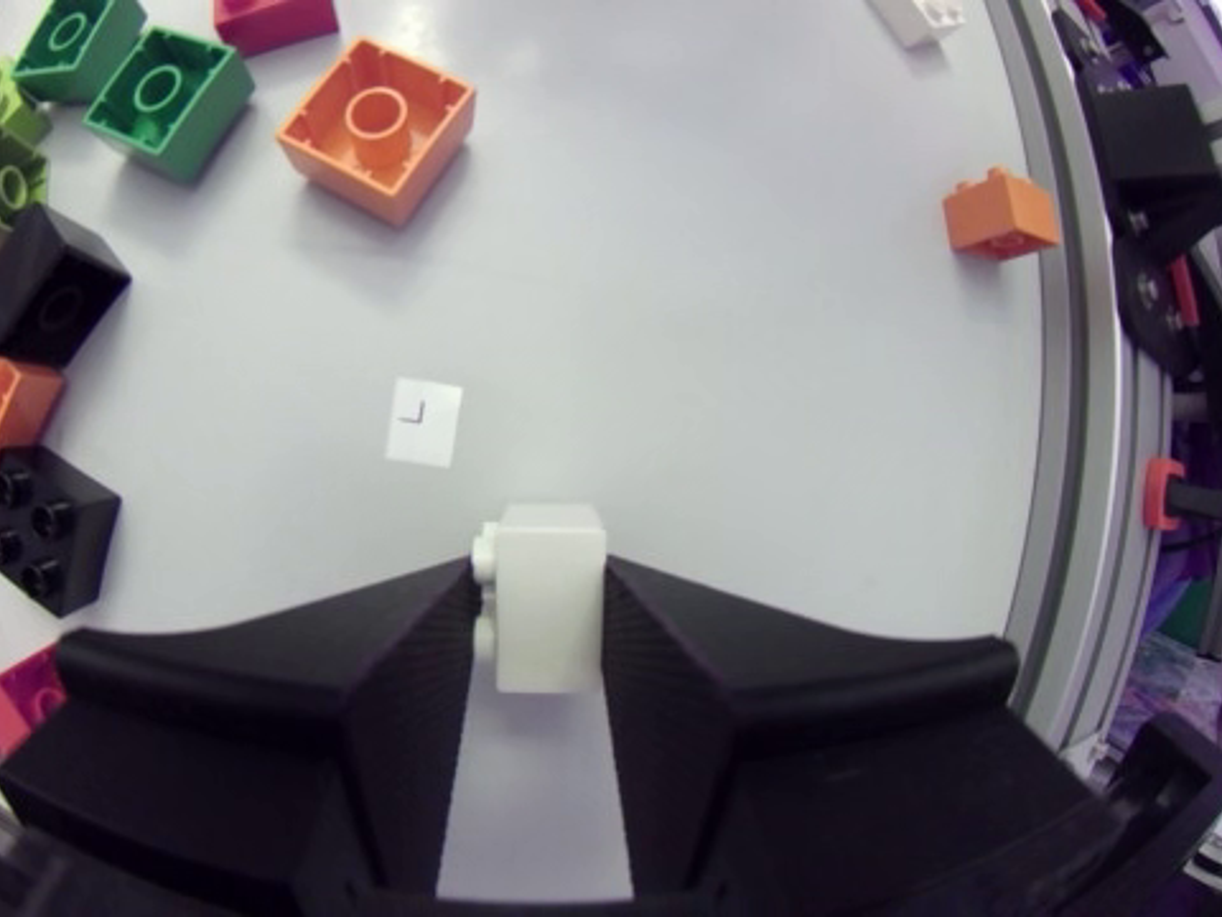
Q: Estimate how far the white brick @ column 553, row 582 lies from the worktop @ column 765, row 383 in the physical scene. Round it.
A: Between the worktop and the white brick @ column 553, row 582, the distance is 0.08 m.
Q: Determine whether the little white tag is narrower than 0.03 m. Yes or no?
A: Yes
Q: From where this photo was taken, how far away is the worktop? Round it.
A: From where the picture was taken, the worktop is about 0.14 m away.
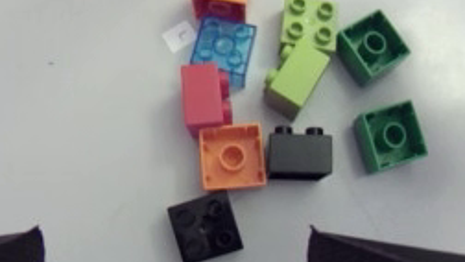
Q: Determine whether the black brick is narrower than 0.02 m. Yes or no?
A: No
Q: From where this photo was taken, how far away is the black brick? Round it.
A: From where the picture was taken, the black brick is about 0.20 m away.
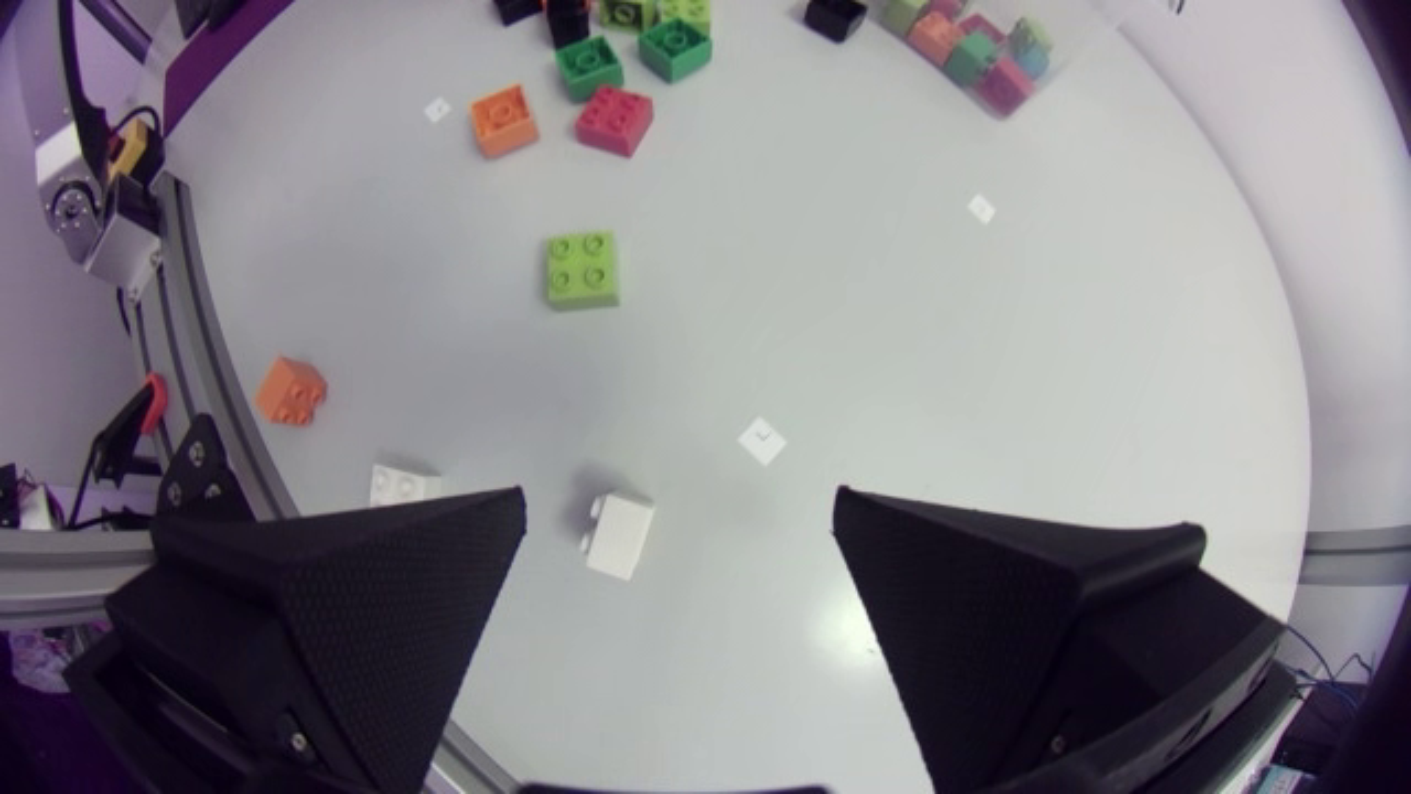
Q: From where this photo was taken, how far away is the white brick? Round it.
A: From where the picture was taken, the white brick is about 0.19 m away.
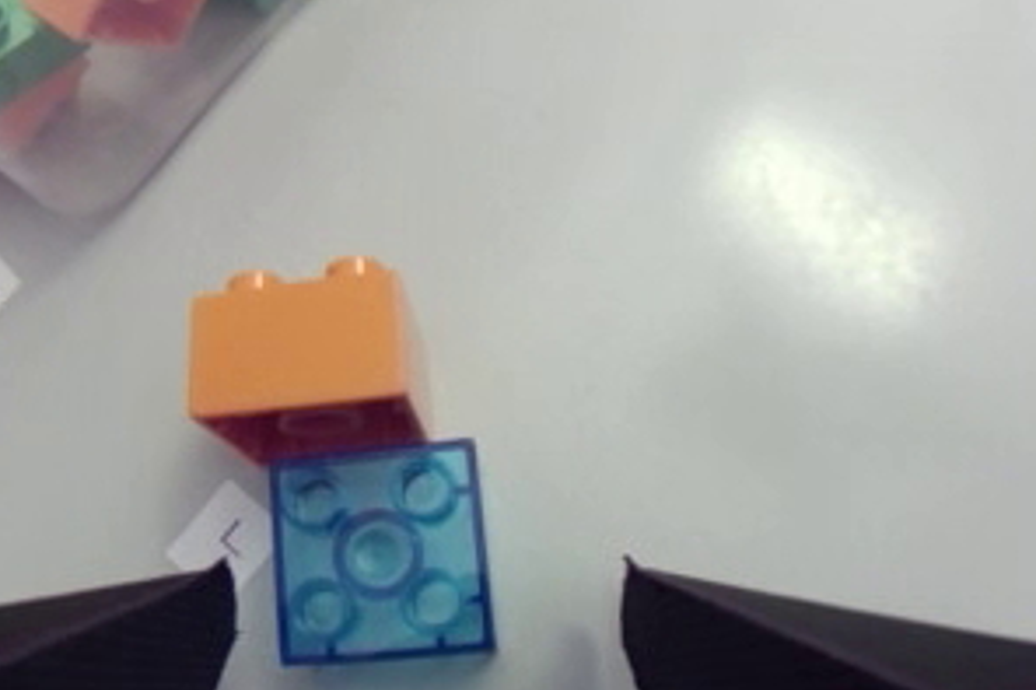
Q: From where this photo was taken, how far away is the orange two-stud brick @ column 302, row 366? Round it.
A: From where the picture was taken, the orange two-stud brick @ column 302, row 366 is about 0.11 m away.
